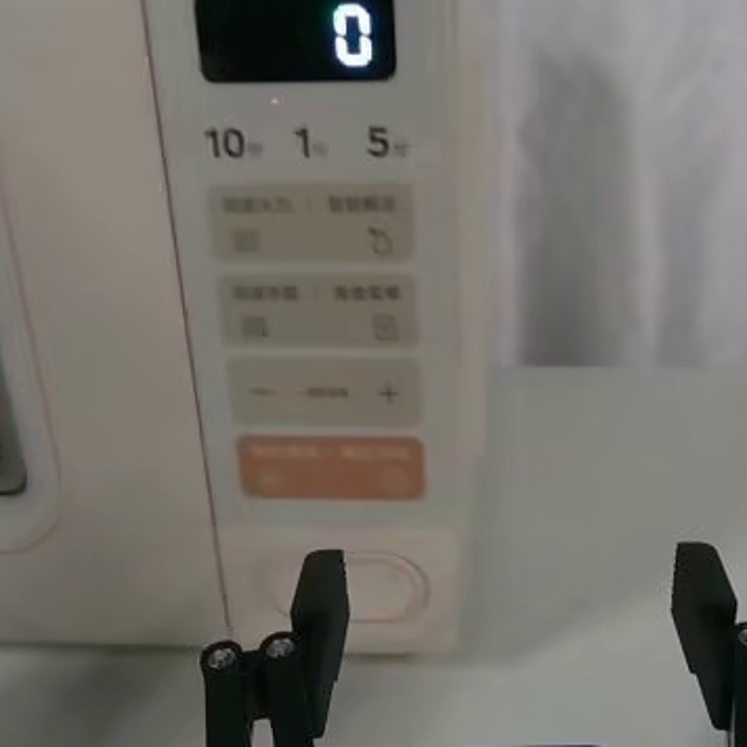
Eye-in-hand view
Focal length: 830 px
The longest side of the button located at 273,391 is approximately 5.8 cm.
